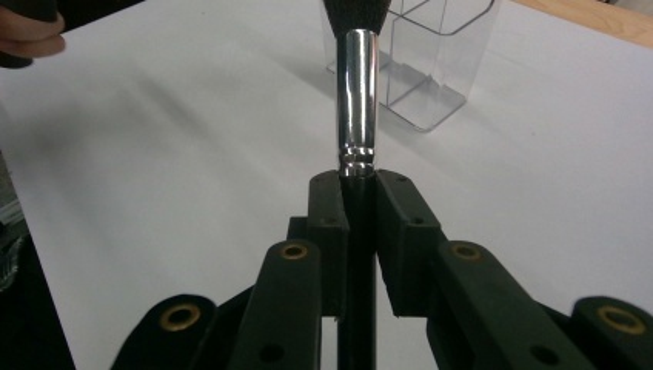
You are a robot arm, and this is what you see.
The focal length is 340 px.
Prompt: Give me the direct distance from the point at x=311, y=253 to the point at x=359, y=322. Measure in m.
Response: The distance from the point at x=311, y=253 to the point at x=359, y=322 is 0.031 meters.

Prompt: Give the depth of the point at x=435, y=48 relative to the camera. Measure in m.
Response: The camera is separated from the point at x=435, y=48 by 0.211 meters.

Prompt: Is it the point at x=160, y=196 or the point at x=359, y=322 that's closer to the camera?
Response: In the comparison between the point at x=160, y=196 and the point at x=359, y=322, the closer to the camera is the point at x=359, y=322.

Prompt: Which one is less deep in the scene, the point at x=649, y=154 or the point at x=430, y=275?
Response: In this photo, of the point at x=649, y=154 and the point at x=430, y=275, the one closer to the camera is the point at x=430, y=275.

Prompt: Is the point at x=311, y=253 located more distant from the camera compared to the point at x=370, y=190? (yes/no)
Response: no

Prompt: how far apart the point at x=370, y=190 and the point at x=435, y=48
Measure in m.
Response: The actual distance between the point at x=370, y=190 and the point at x=435, y=48 is close to 0.161 meters.

